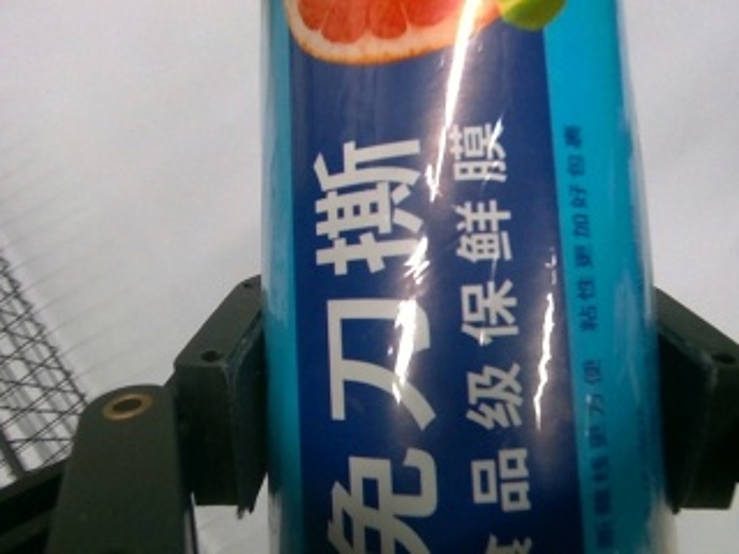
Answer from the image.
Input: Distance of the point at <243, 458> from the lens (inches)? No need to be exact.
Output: 3 inches
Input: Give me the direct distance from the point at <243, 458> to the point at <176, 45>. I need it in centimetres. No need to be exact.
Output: 27 centimetres
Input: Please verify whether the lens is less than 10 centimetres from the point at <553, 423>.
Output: yes
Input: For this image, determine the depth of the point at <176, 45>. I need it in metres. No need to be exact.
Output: 0.28 metres
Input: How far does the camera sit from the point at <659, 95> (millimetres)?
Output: 263 millimetres
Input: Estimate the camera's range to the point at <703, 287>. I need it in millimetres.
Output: 237 millimetres
